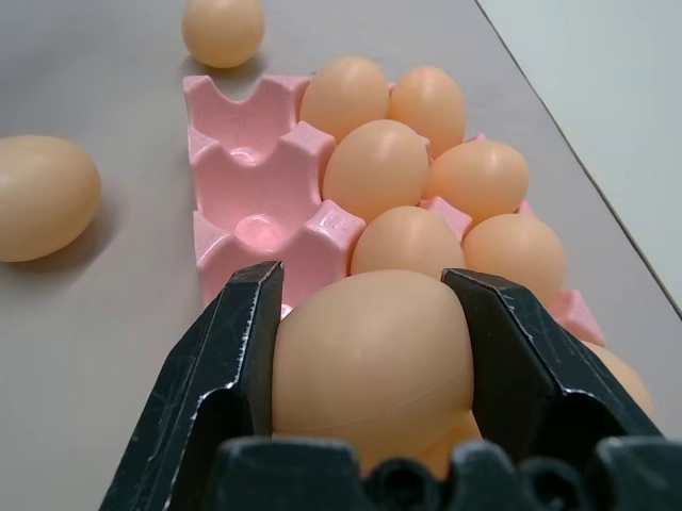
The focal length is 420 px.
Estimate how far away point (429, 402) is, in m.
0.075
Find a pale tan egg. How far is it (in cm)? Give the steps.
Pixel: (48, 175)
Edge pixels: (50, 137), (50, 252)
Size in pixels = 252 - 137 = 115 px
Actual size ≈ 4.0 cm
Distance from the camera = focal length * actual size / size in pixels = 420 * 4.0 / 115 = 14.6 cm
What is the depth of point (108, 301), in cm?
15.2
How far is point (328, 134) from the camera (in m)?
0.175
